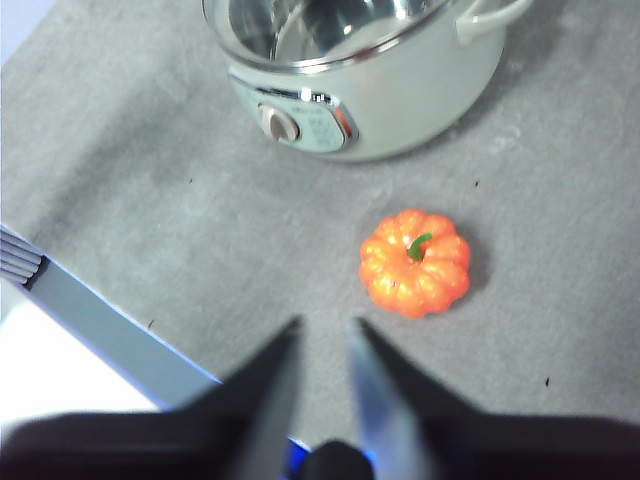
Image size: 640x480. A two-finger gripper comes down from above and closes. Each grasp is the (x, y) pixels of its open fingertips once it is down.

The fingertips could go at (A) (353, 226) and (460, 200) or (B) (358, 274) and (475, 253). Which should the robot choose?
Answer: B

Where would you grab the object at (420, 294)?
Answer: [[361, 287], [470, 241]]

